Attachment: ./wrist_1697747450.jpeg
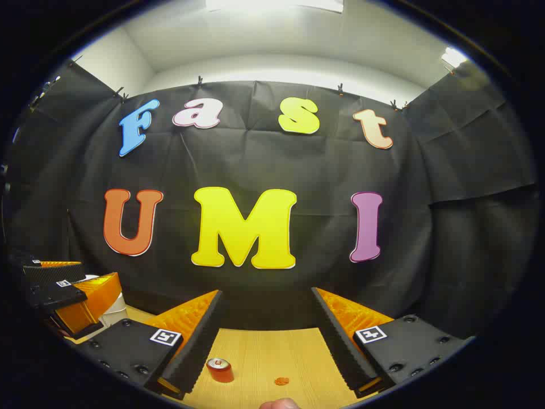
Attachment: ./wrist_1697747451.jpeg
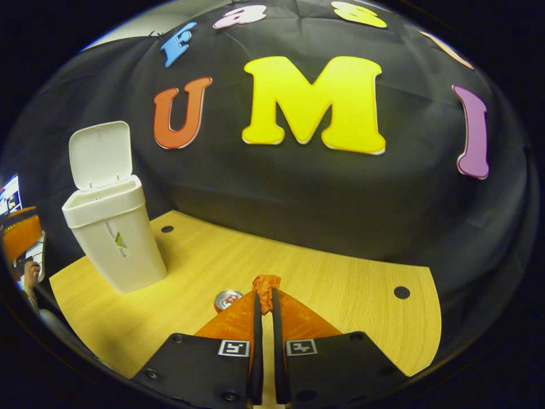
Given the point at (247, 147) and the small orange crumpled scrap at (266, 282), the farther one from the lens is the point at (247, 147).
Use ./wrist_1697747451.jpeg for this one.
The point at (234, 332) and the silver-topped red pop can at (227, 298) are 22.9 cm apart.
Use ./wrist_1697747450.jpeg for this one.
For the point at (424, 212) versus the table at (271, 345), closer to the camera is the table at (271, 345).
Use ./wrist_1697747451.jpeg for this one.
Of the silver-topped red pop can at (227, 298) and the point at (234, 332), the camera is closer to the point at (234, 332).
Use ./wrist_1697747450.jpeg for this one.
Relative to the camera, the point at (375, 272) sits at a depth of 62.5 cm.
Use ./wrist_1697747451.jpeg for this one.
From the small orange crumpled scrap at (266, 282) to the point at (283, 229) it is 43.3 cm.
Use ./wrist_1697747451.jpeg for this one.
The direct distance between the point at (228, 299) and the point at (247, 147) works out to 42.3 cm.
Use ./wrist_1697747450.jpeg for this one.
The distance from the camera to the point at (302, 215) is 64.2 cm.
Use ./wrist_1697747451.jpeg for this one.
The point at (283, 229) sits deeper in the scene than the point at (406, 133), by 25.9 cm.
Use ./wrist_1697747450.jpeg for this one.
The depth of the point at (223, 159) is 67.6 cm.
